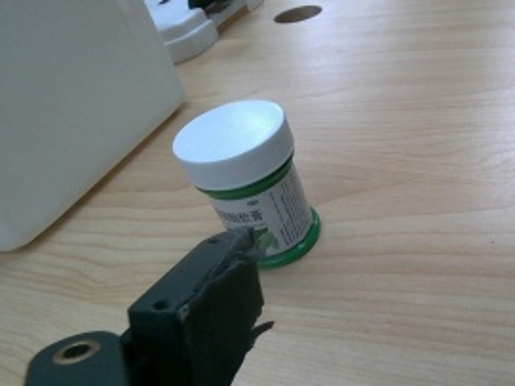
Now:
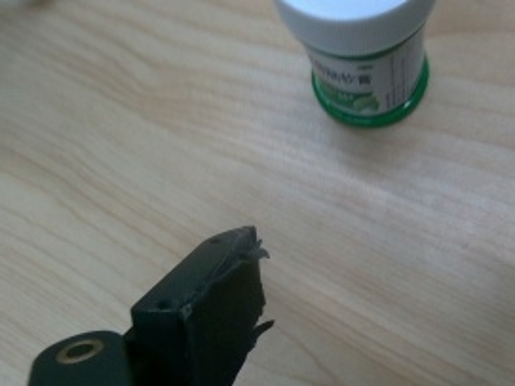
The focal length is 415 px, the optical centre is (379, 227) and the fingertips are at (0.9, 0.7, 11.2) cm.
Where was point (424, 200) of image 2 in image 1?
[326, 306]
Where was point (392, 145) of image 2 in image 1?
[296, 274]
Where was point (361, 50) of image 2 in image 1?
[244, 181]
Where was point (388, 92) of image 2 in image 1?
[281, 227]
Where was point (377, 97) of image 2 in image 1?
[273, 233]
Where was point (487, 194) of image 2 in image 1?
[379, 289]
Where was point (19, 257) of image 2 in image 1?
out of view
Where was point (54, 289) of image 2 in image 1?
out of view
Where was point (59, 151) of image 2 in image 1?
[8, 345]
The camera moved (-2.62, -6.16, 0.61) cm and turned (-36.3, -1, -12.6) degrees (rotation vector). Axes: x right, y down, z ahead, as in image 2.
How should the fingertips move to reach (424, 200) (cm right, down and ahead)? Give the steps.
Match in image 1: (326, 306)
Lens distortion: small
With the camera's turn undone = (326, 306) rotated by (36.3, 1, 12.6) degrees = (343, 16)
Shift in y = 16 − 200 = -184 px
Pixels from centre = 16 − 227 = -211 px
Depth = (focal length × move down − pixels from centre × move ahead) / shift = (415 × (-6.16) − (-211) × 0.61) / (-184) = (-2556.4 − (-128.71)) / (-184) = -2427.69 / (-184) = 13.2 cm
Right of the camera = (x − centre x) × depth / focal length = (424 − 379) × 13.2 / 415 = 1.4 cm
Down from the camera = (y − centre y) × depth / focal length = (200 − 227) × 13.2 / 415 = -0.9 cm
From the fingertips = (right, down, depth) − fingertips = (1.4, -0.9, 13.2) − (0.9, 0.7, 11.2) = (0.5, -1.6, 2.0) cm
If I closed now, would that point be between the fingertips? no
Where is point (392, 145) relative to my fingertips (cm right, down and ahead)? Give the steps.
Match in image 1: (296, 274)
Lens distortion: small
With the camera's turn undone = (296, 274) rotated by (36.3, 1, 12.6) degrees = (314, -32)
Shift in y = -32 − 145 = -177 px
Pixels from centre = -32 − 227 = -259 px
Depth = (focal length × move down − pixels from centre × move ahead) / shift = (415 × (-6.16) − (-259) × 0.61) / (-177) = (-2556.4 − (-157.99)) / (-177) = -2398.41 / (-177) = 13.6 cm
Right of the camera = (x − centre x) × depth / focal length = (392 − 379) × 13.6 / 415 = 0.4 cm
Down from the camera = (y − centre y) × depth / focal length = (145 − 227) × 13.6 / 415 = -2.7 cm
From the fingertips = (right, down, depth) − fingertips = (0.4, -2.7, 13.6) − (0.9, 0.7, 11.2) = (-0.5, -3.4, 2.4) cm
If I closed now, would that point be between the fingertips? no
